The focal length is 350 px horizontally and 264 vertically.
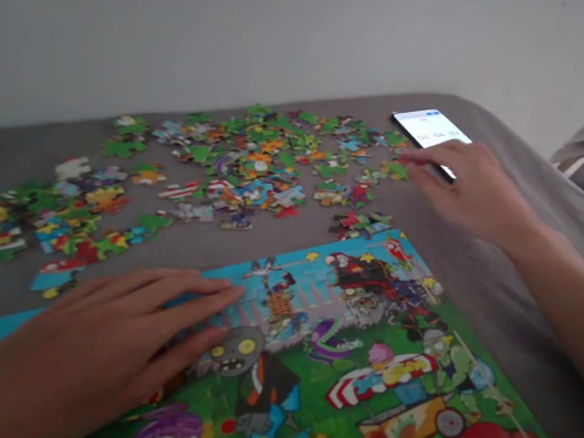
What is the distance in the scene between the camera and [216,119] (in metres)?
0.415

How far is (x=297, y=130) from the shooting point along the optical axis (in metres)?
0.411

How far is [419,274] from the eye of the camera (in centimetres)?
29.4

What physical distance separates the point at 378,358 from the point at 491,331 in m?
0.095

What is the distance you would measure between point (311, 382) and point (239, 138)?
309 millimetres

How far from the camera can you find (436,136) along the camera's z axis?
39.8 centimetres

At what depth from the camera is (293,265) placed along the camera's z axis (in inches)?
11.96

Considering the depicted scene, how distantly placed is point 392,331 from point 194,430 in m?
0.139

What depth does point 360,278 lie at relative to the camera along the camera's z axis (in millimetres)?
294

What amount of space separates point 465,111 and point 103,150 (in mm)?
431

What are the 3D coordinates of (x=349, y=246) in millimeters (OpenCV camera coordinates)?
(52, 32, 313)

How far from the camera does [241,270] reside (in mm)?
299

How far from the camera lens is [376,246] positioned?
31.2 centimetres

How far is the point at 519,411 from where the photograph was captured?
0.222 metres

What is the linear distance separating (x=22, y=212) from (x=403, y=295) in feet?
1.017

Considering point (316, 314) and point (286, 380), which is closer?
point (286, 380)

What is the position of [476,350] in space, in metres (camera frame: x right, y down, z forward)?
(0.136, 0.131, 0.251)

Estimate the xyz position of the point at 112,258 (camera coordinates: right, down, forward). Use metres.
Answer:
(-0.131, 0.038, 0.311)

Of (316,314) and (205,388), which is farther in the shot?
(316,314)

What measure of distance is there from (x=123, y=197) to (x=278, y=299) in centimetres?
17.8
